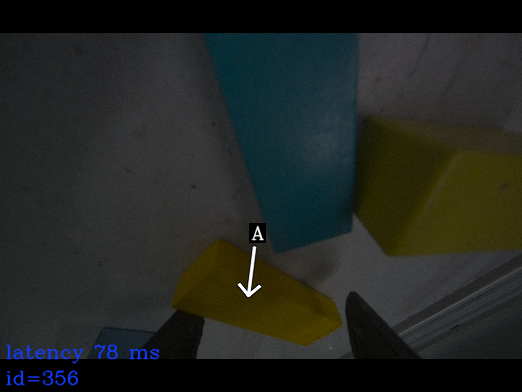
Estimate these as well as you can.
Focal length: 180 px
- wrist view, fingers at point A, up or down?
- Up.
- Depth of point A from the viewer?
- Maybe 72 mm.
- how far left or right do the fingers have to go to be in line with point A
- 8 mm to the left.
